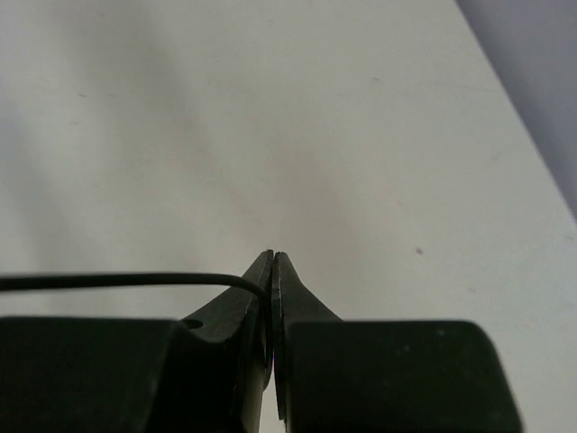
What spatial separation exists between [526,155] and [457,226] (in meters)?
0.137

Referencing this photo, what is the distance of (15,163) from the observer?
1.085 feet

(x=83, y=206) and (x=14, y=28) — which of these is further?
(x=14, y=28)

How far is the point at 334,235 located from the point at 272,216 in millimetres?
67

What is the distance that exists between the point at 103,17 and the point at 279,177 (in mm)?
259

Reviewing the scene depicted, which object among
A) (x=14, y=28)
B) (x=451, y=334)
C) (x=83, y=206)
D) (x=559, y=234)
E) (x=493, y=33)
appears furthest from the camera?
(x=493, y=33)

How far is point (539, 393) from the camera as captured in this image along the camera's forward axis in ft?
1.182

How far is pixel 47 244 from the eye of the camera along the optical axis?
31.9 centimetres

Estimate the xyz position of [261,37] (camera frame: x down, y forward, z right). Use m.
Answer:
(-0.211, 0.402, -0.032)

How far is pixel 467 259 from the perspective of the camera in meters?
0.381

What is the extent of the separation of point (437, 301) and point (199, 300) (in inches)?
9.48

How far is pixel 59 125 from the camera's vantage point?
0.345 m

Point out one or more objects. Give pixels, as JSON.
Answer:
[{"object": "long thin black cord", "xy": [117, 281]}]

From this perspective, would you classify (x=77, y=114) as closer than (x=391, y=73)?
Yes

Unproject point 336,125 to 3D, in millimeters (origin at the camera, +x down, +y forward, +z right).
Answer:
(-107, 392, 53)

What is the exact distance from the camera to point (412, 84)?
41.9 centimetres

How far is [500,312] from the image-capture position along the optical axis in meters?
0.373

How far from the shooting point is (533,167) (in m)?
0.419
